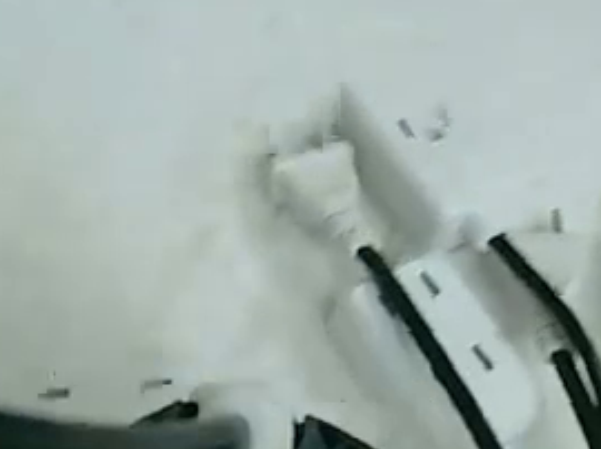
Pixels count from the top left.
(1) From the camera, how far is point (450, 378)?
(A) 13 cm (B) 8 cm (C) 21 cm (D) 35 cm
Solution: (C)
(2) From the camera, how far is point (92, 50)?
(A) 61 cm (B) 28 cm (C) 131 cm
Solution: (B)
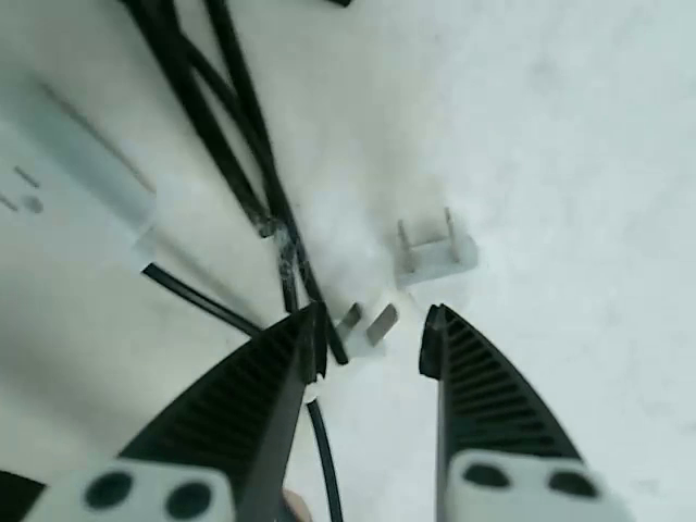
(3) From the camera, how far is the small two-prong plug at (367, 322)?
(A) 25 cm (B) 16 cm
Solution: (B)
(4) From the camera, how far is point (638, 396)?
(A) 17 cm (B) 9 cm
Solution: (A)
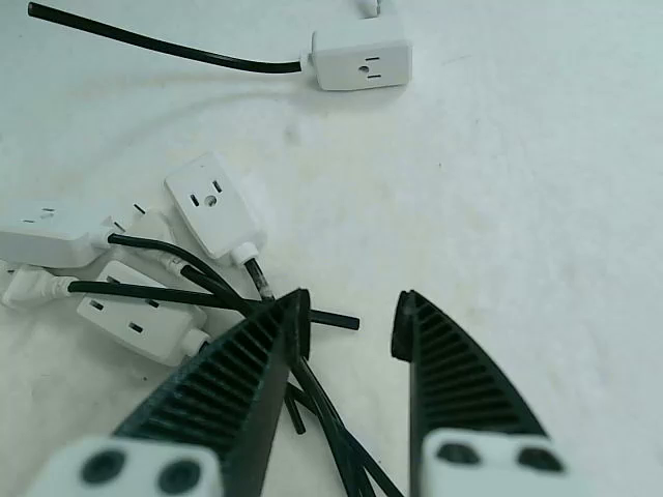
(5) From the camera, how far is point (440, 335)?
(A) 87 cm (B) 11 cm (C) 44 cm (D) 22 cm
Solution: (B)
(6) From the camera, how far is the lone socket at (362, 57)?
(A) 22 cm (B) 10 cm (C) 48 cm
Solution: (A)
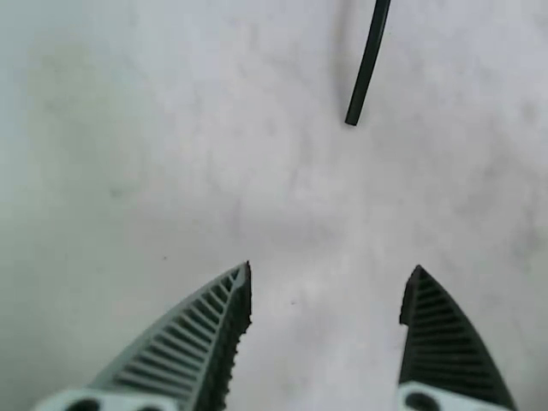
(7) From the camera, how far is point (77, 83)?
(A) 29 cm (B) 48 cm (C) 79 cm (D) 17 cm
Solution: (D)
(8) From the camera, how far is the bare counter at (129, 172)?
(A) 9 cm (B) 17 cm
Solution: (B)
